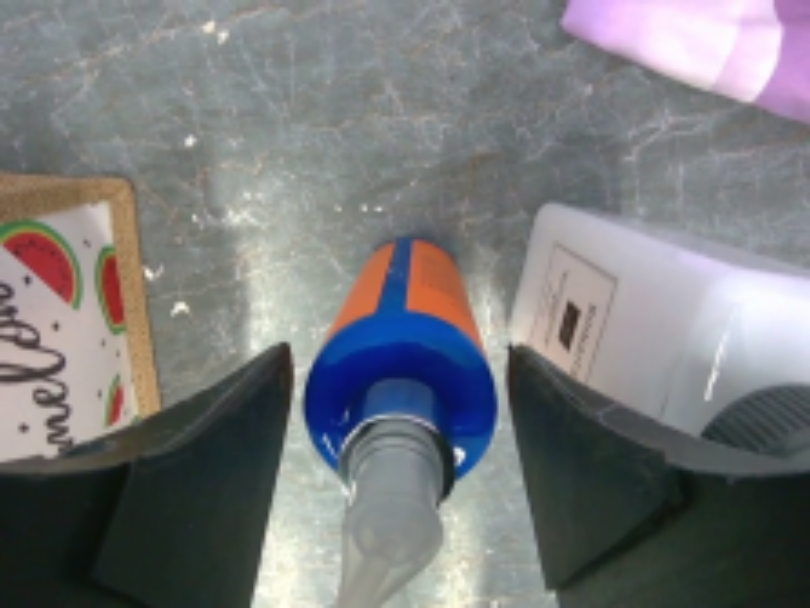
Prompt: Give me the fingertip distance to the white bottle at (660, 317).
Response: 7.2 centimeters.

